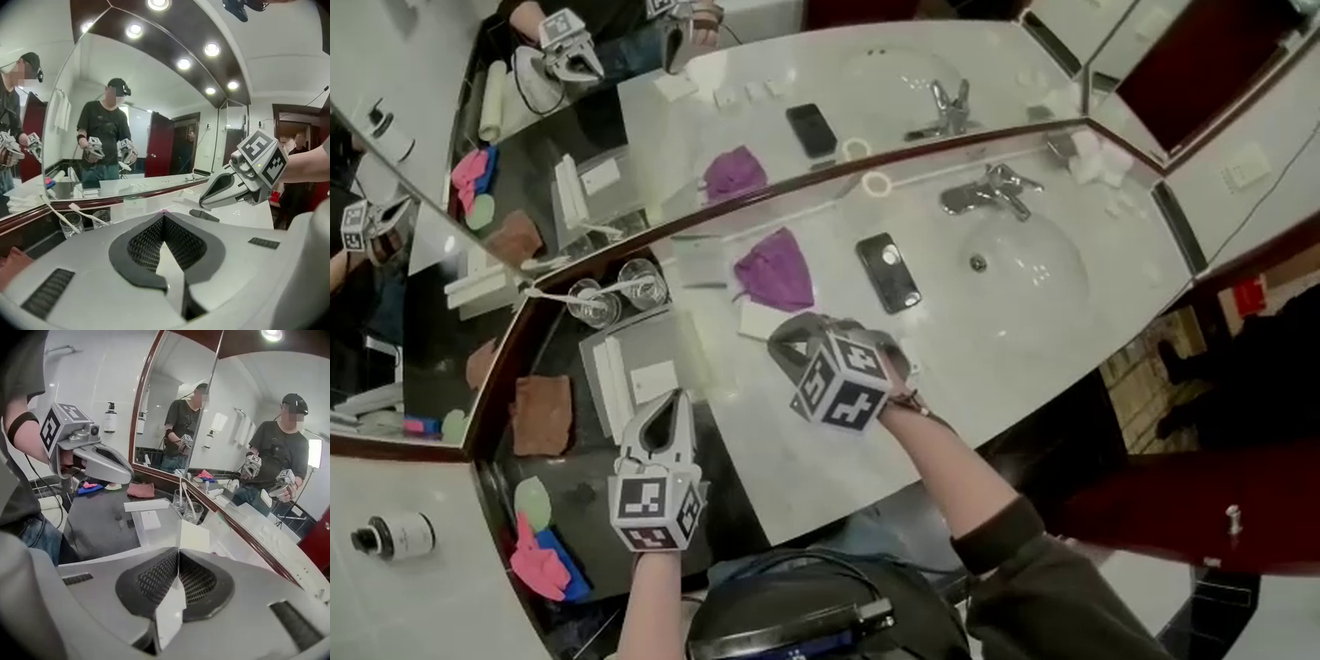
Q: What's the camera depth reading for the spot at (247, 548), in inches? No need to be exact.
A: In this image, the depth of the spot at (247, 548) is roughly 9 inches.
Q: What's the camera depth reading for the spot at (222, 519), in inches? No need to be exact.
A: In this image, the depth of the spot at (222, 519) is roughly 11 inches.
Q: What's the camera depth reading for the spot at (165, 507), in inches? No need to be exact.
A: In this image, the depth of the spot at (165, 507) is roughly 17 inches.
Q: What's the camera depth reading for the spot at (244, 438), in inches? No need to be exact.
A: In this image, the depth of the spot at (244, 438) is roughly 34 inches.
Q: What's the camera depth reading for the spot at (98, 492), in inches? No need to be exact.
A: In this image, the depth of the spot at (98, 492) is roughly 21 inches.
